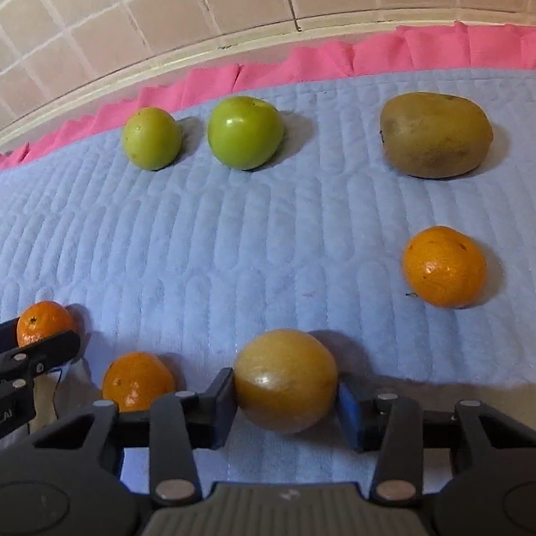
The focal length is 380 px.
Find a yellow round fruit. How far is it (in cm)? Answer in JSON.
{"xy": [286, 373], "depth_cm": 11.8}
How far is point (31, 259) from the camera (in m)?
0.247
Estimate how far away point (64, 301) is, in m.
0.223
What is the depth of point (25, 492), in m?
0.046
